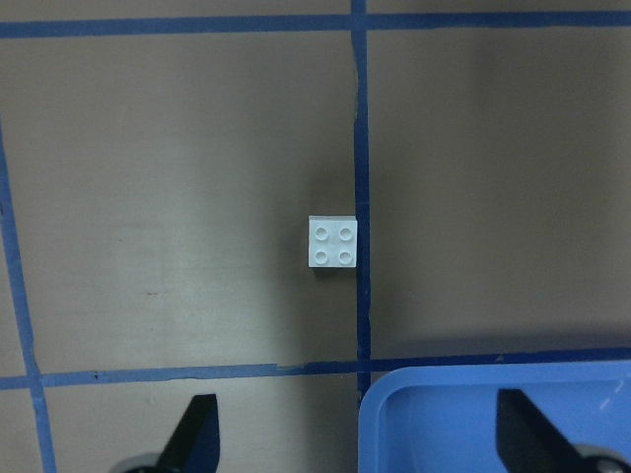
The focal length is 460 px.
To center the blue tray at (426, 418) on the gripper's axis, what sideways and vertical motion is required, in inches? To line the gripper up with the blue tray at (426, 418) in its own frame, it should move 2.7 in to the right and 3.9 in down.
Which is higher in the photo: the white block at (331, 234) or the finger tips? The white block at (331, 234) is higher in the photo.
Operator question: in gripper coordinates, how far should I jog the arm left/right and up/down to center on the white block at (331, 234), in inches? It's 0.2 in to the left and 1.7 in up in the gripper's frame.
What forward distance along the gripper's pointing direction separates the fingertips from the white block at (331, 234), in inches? Something like 5.7 in.
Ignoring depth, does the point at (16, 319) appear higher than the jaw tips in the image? Yes.
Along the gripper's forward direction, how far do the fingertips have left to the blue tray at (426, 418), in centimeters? 17.7 cm ahead.
